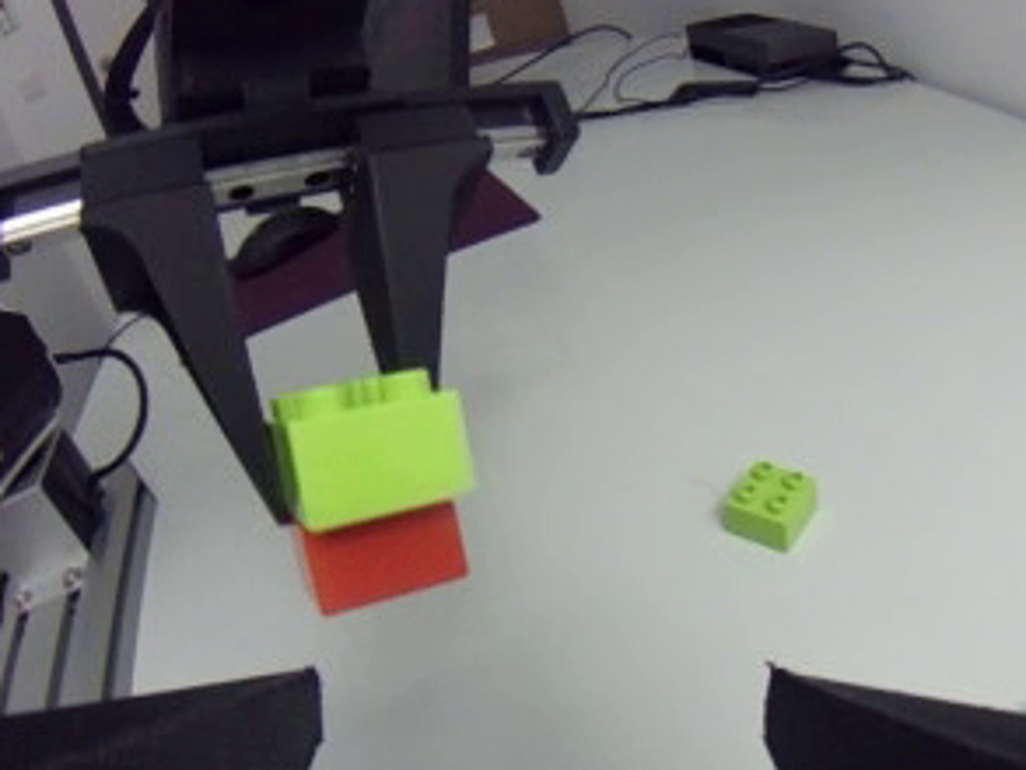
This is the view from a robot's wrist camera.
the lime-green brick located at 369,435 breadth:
1.3 in
